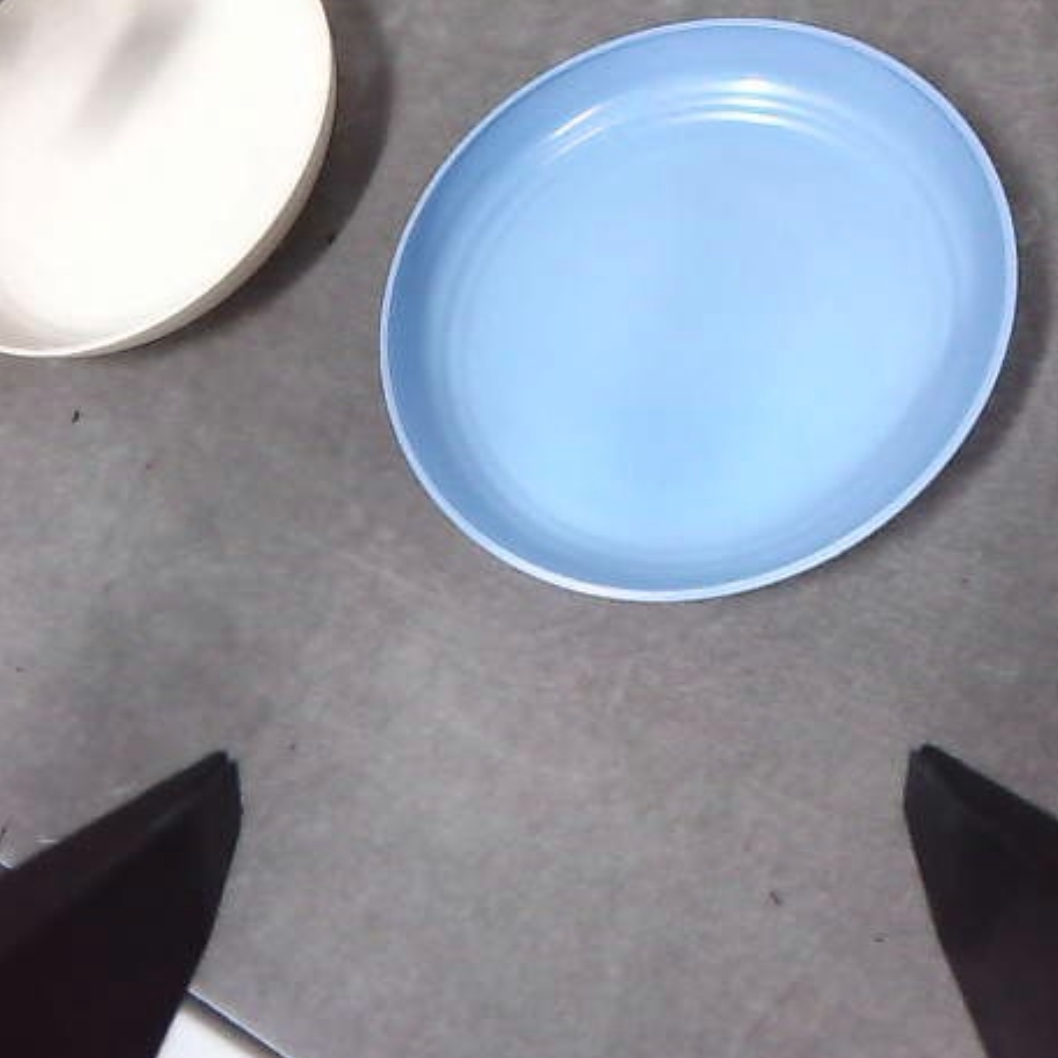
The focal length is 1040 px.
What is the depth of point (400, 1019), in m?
0.31
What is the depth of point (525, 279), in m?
0.37
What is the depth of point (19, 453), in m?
0.42
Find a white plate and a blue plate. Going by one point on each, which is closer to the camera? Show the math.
White plate: at (114, 154), depth: about 43.7 cm
Blue plate: at (699, 305), depth: about 35.1 cm
Comparison: 35.1 < 43.7
Closer: blue plate
